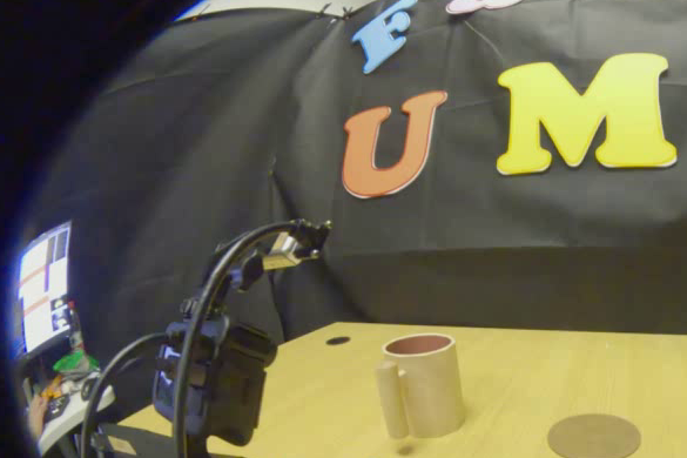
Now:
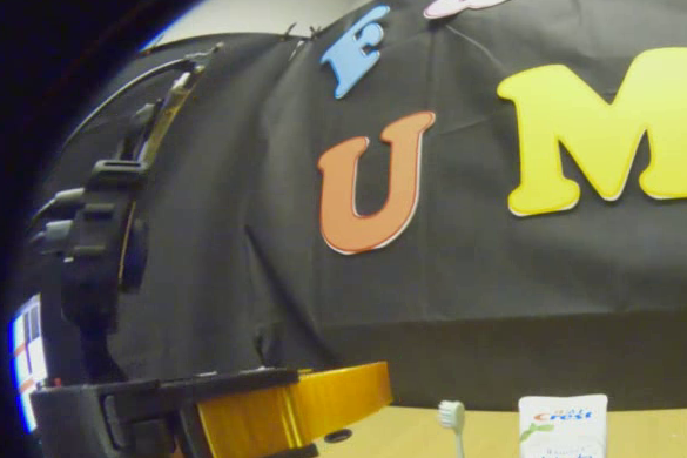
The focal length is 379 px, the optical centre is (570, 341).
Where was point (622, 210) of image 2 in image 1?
[581, 174]
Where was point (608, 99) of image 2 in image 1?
[581, 91]
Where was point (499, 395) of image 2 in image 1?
[474, 310]
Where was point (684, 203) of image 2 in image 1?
[628, 171]
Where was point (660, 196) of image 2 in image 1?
[610, 165]
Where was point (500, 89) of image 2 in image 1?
[500, 79]
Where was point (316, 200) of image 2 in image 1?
[340, 154]
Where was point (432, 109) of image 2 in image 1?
[445, 89]
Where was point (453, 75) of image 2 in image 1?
[465, 63]
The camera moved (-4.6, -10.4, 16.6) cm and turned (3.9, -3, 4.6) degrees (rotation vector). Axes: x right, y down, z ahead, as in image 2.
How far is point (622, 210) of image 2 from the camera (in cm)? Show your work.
Match in image 1: (581, 174)
Lens distortion: too large to triangulate
Depth ≈ 50.1 cm
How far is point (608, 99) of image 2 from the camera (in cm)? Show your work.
Match in image 1: (581, 91)
Lens distortion: too large to triangulate
Depth ≈ 45.8 cm
